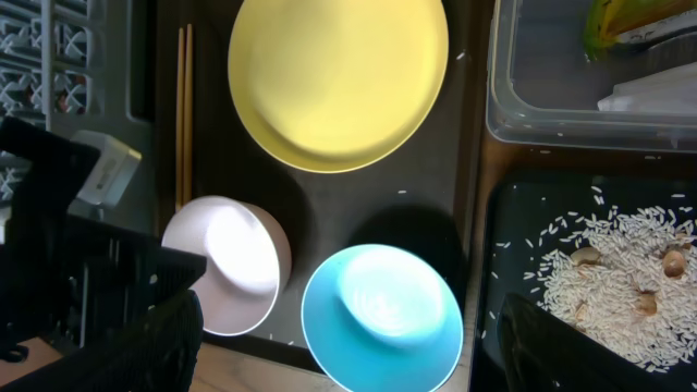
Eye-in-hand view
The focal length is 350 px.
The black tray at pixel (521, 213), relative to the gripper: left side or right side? Right
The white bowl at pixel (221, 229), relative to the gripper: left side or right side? Left
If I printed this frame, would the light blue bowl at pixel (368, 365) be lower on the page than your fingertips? Yes
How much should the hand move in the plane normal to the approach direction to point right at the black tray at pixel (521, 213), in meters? 0.131 m right, 0.052 m down
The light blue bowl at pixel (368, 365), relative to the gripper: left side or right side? Right
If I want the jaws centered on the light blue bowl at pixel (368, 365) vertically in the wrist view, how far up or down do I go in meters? 0.175 m down
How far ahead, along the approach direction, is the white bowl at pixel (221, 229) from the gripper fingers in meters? Around 0.219 m
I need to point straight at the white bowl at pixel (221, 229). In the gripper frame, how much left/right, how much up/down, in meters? 0.119 m left, 0.098 m down
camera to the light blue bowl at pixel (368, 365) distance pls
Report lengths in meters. Around 0.287 m
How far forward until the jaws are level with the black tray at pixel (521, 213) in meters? Around 0.163 m
